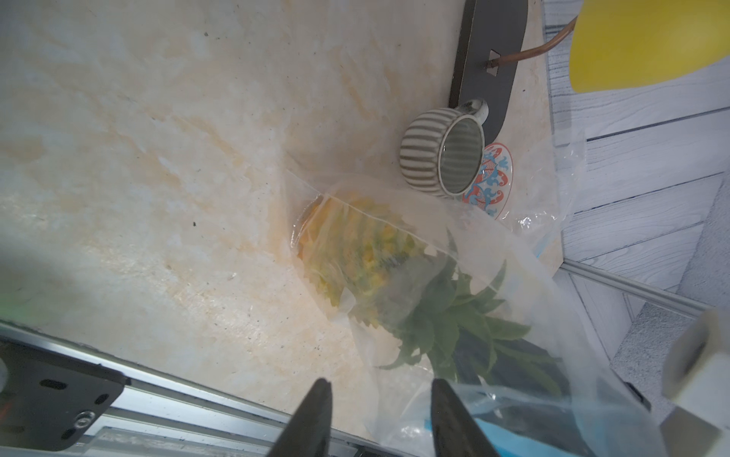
Query: Tell me: the surface at (230, 354) or the surface at (230, 210), which is nearer the camera? Answer in a sentence.
Result: The surface at (230, 210) is nearer.
Query: Compare the depth of the surface at (221, 51) and the surface at (370, 175). Which is farther? Tell me briefly.
Result: the surface at (370, 175)
Query: Report the depth value at the surface at (630, 51). Report lengths in m. Round it. Answer in a sentence.
Result: That's 0.19 meters.
Query: What's the distance from my viewpoint to the surface at (656, 207)? Report lengths in m. Round it. Tell me briefly.
Result: Estimated at 0.55 meters.
